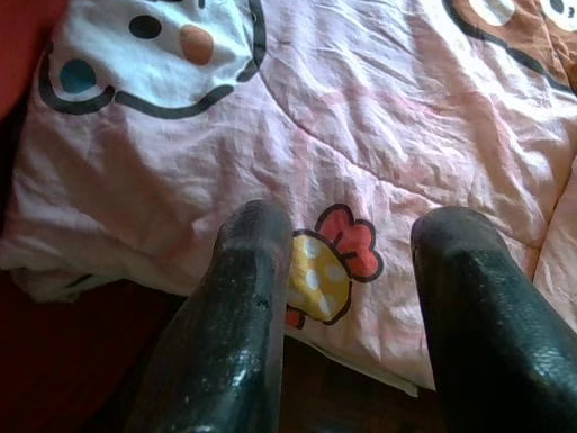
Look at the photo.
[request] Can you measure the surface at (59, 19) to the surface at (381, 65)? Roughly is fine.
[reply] My estimate is 10 inches.
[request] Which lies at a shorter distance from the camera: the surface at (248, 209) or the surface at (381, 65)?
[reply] The surface at (248, 209), it seems.
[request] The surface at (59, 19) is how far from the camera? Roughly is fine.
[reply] The camera is 13 inches from the surface at (59, 19).
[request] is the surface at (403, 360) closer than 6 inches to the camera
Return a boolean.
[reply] false
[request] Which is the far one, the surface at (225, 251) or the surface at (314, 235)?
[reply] Probably the surface at (314, 235).
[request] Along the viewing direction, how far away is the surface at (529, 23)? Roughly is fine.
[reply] It's about 15 inches away.
